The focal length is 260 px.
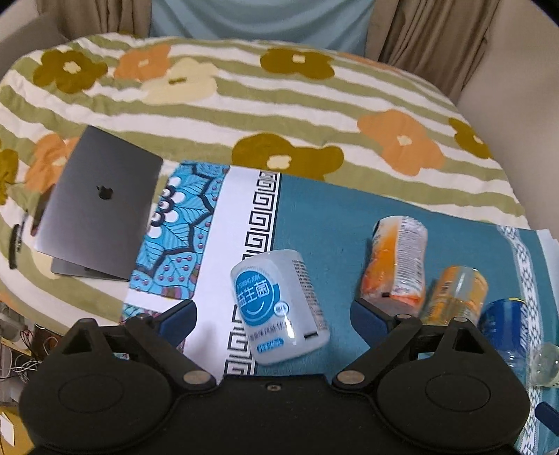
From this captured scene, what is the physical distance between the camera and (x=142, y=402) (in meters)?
0.05

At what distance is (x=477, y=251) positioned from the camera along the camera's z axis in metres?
0.28

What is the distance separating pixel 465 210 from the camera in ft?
1.77

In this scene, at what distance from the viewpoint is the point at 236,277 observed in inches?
7.42

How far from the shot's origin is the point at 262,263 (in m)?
0.18

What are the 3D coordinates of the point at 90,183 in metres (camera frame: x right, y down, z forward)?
(-0.347, -0.111, 0.393)

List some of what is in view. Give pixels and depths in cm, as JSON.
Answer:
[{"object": "yellow cup", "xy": [454, 298], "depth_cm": 19.2}, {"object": "closed laptop", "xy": [100, 206], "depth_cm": 40.1}, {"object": "teal cloth", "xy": [314, 216], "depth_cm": 27.7}, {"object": "orange cup", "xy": [397, 259], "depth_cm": 20.1}, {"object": "flowered bedspread", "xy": [314, 101], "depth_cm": 67.1}, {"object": "white cup", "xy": [280, 308], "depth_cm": 16.9}]

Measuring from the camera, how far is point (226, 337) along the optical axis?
0.21 m

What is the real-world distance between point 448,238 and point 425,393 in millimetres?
309

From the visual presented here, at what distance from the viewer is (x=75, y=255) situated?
1.128ft

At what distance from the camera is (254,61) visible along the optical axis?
73.2 centimetres

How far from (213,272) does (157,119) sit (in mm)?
564

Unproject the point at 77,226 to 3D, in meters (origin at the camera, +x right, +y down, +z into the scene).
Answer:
(-0.342, -0.027, 0.356)

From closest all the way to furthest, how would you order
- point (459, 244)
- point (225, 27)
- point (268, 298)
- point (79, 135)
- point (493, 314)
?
point (268, 298)
point (493, 314)
point (459, 244)
point (79, 135)
point (225, 27)

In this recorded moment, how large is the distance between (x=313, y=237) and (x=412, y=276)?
11.0cm

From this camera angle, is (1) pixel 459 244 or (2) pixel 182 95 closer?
(1) pixel 459 244

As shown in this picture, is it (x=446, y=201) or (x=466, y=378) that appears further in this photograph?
(x=446, y=201)

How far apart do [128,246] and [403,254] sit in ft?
1.45
